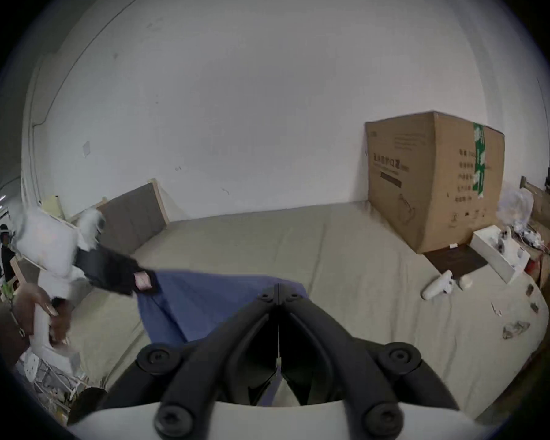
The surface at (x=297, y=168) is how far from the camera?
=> 1011 millimetres.
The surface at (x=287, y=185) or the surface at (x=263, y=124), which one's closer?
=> The surface at (x=263, y=124).
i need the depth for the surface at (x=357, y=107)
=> 804 millimetres.
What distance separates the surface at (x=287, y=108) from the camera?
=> 866 millimetres.
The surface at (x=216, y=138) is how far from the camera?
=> 984 millimetres.
